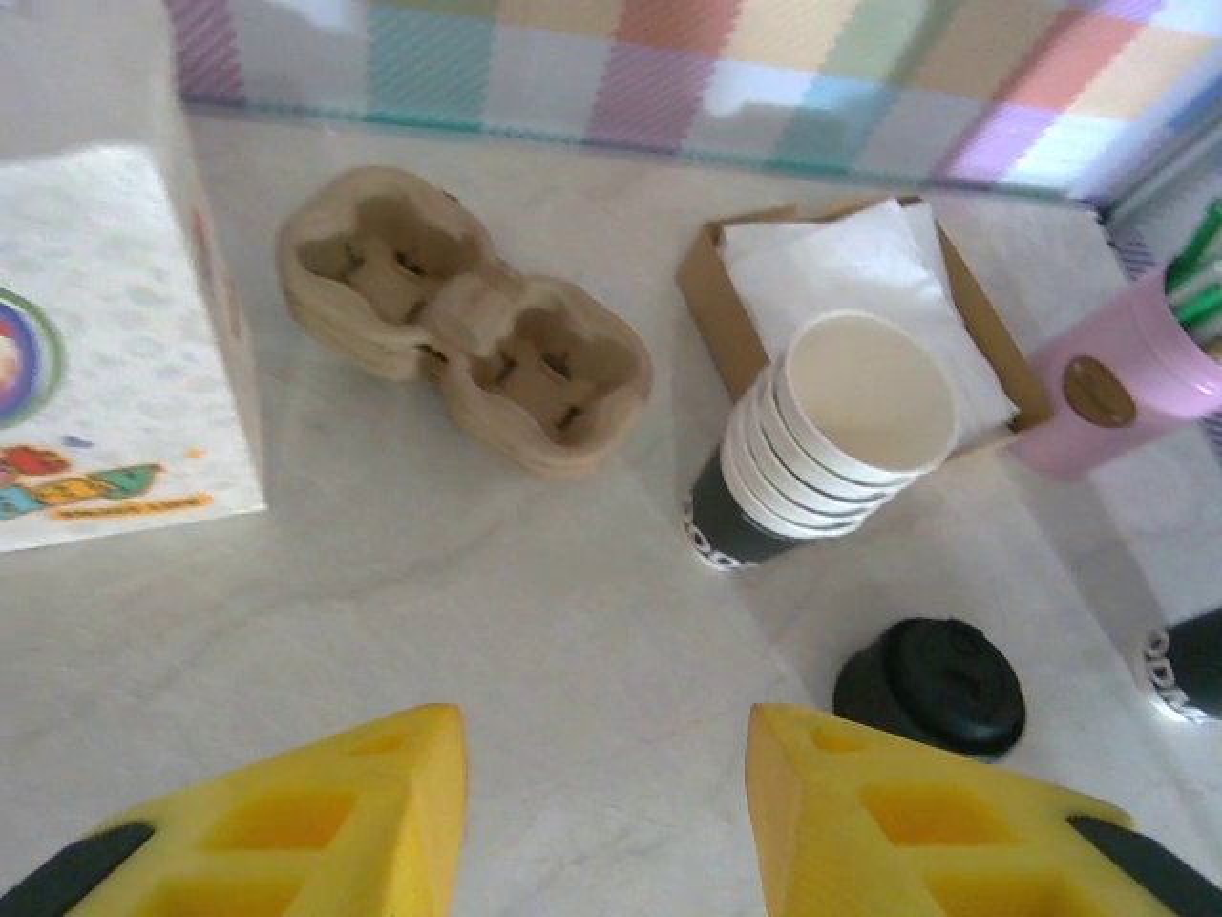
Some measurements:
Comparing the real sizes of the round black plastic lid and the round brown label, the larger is the round black plastic lid.
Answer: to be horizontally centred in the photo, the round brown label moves left.
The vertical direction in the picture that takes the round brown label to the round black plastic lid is down.
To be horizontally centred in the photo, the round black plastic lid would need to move left.
